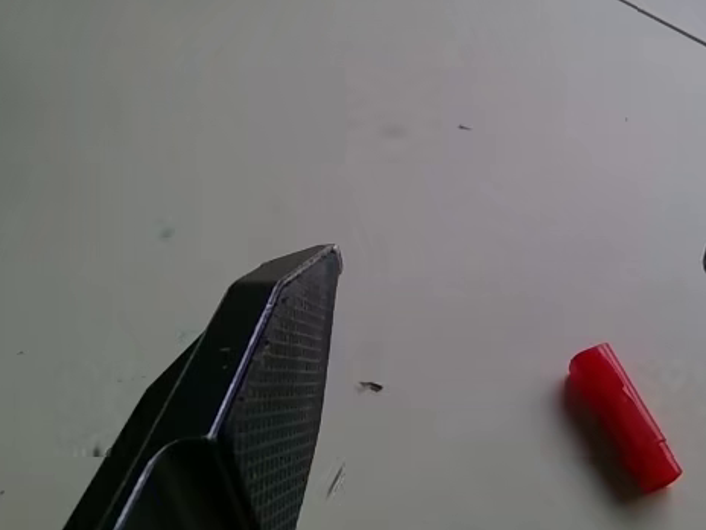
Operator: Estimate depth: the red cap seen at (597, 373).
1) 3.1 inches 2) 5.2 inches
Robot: 2)
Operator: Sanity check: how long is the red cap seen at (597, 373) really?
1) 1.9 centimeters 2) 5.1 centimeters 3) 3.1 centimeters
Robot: 3)
